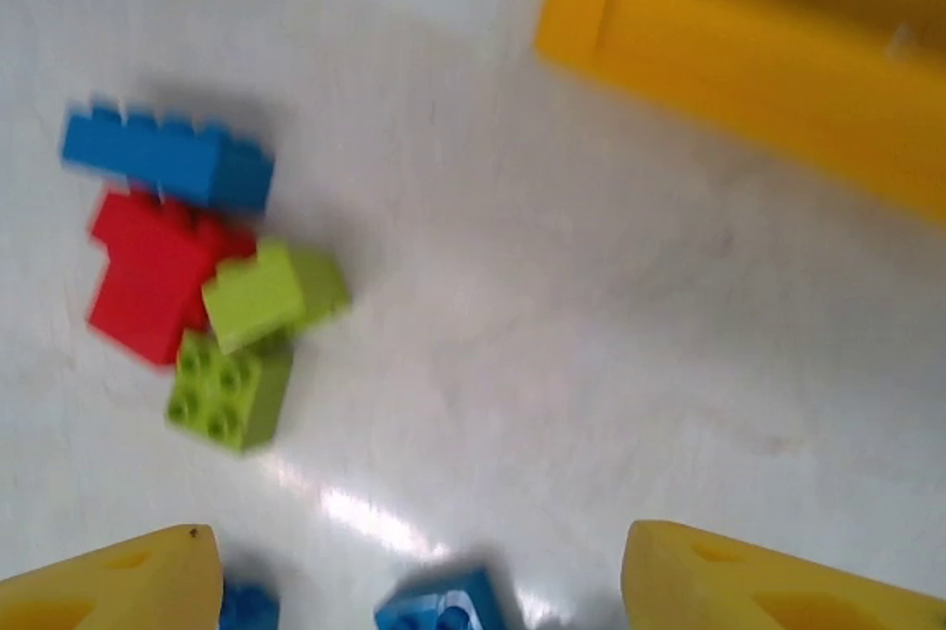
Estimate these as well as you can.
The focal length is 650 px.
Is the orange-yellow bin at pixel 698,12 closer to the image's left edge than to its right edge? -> no
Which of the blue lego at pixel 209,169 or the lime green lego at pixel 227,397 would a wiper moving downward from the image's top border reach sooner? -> the blue lego
